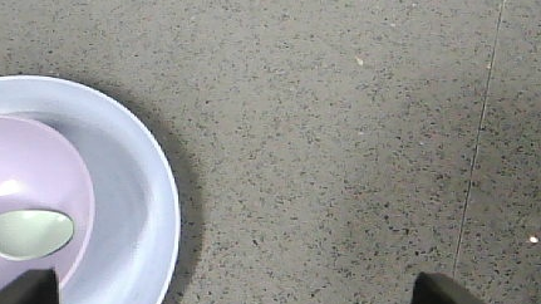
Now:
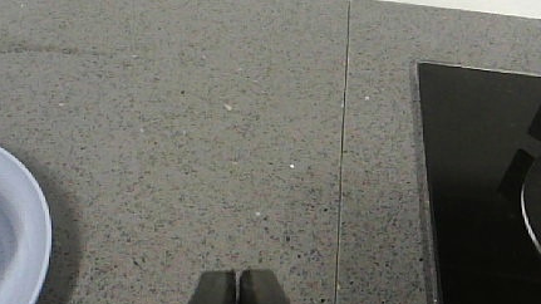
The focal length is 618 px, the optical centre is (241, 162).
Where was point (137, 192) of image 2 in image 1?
[259, 162]
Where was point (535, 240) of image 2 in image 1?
out of view
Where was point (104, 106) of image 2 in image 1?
[230, 49]
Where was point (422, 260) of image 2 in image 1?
out of view
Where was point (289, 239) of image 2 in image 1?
[409, 234]
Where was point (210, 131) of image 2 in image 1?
[338, 90]
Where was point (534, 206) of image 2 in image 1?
out of view
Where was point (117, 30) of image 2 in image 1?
out of view
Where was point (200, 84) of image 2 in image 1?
[331, 26]
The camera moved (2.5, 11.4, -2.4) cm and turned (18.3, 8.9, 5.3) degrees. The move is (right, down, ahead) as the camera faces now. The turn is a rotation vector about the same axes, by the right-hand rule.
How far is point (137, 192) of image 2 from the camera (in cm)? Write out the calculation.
Same point in image 1: (259, 162)
Lens distortion: small
Corrected for the turn = (259, 162) rotated by (-18.3, -8.9, -5.3) degrees = (170, 370)
Parallax in y = 370 - 192 = 178 px
Pixels from centre = 370 - 162 = 208 px
Depth = (focal length × move down - pixels from centre × move ahead) / parallax = (618 × 11.4 - 208 × (-2.4)) / 178 = (7045.2 - (-499.2)) / 178 = 7544.4 / 178 = 42.4 cm
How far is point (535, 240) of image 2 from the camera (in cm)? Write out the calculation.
Same point in image 1: out of view, so can't triangulate
Depth by eye ≈ 40.1 cm
